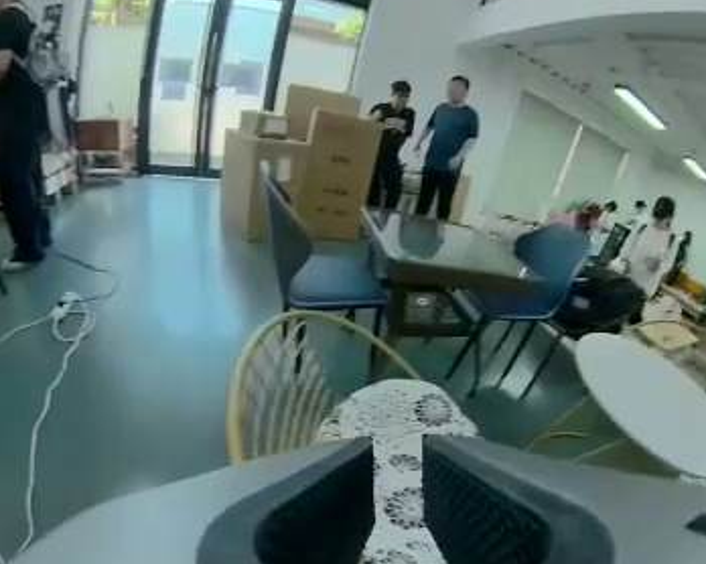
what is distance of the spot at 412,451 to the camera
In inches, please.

21.9 inches

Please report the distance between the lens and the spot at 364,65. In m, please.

3.501 meters

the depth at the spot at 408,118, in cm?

310.1 centimeters

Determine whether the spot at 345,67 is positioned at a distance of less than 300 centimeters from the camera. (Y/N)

N

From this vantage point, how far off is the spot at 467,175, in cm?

439.1 centimeters

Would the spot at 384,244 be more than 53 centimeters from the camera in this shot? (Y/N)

Y

